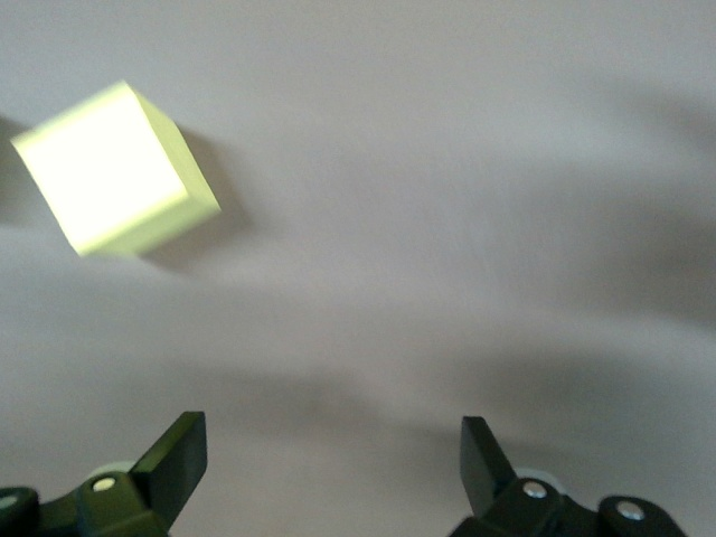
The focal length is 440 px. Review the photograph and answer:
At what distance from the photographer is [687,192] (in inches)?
10.82

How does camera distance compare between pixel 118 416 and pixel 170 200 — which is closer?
pixel 170 200

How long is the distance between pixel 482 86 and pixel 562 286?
0.136m

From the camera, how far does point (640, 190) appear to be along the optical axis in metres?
0.274

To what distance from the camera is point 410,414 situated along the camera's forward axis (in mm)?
276

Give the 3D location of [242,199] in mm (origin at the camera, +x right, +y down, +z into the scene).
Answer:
(-74, -46, 268)

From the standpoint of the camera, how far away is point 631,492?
28.0cm

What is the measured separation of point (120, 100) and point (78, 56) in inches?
3.66

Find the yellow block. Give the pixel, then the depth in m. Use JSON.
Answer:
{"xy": [113, 168], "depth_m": 0.209}

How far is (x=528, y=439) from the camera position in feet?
0.910

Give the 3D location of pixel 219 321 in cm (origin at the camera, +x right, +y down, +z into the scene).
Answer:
(-8.9, 3.0, 27.1)

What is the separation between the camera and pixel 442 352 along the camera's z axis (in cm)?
27.5

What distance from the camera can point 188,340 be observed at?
271mm

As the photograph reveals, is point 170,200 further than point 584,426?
No

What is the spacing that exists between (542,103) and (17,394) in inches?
14.86

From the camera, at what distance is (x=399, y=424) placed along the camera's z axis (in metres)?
0.276

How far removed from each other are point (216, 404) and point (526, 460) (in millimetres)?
202
